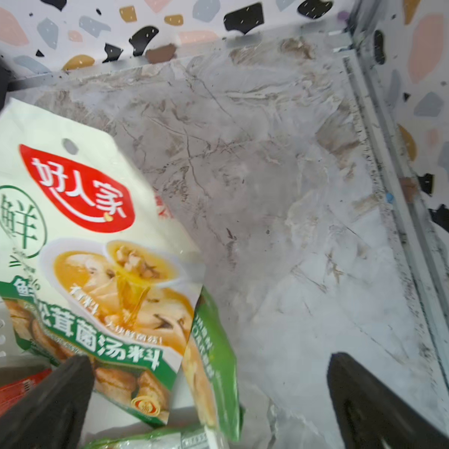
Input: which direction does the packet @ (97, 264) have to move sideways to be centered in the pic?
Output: right
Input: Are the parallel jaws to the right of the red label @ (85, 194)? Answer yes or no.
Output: Yes.
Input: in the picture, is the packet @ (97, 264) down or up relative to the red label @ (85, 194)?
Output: down
